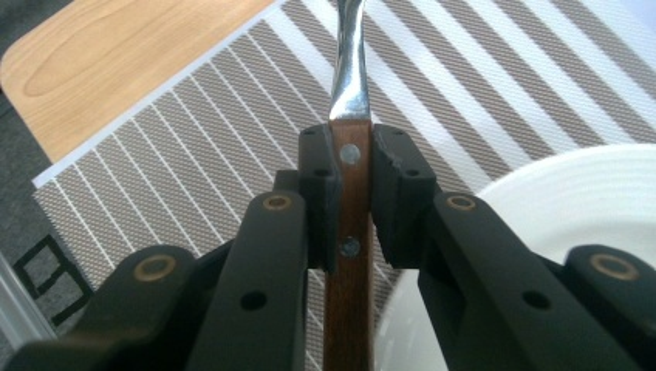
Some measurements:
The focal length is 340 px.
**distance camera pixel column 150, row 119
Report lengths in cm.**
19.4 cm

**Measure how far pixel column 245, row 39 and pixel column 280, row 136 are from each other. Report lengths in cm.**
6.4 cm

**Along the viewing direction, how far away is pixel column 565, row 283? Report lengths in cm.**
6.5 cm

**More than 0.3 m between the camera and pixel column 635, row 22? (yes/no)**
no

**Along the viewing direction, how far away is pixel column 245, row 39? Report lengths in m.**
0.198 m

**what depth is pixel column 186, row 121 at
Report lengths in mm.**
192 mm

